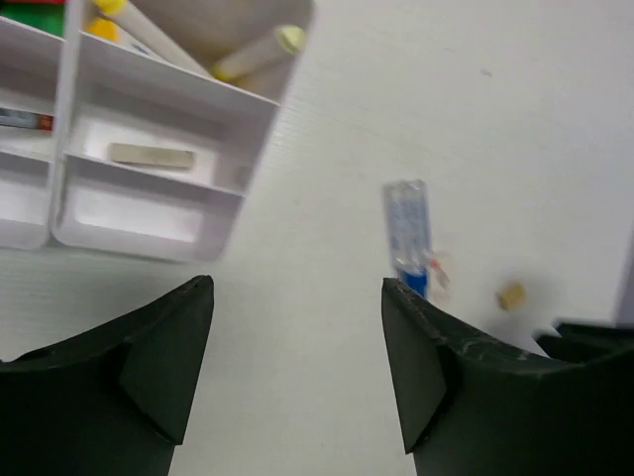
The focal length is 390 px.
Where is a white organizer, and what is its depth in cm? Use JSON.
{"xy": [260, 130], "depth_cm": 22.4}
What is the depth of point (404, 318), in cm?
11.2
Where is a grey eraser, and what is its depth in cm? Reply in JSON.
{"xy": [152, 155], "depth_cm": 26.9}
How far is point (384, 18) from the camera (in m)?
0.35
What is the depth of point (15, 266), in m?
0.26
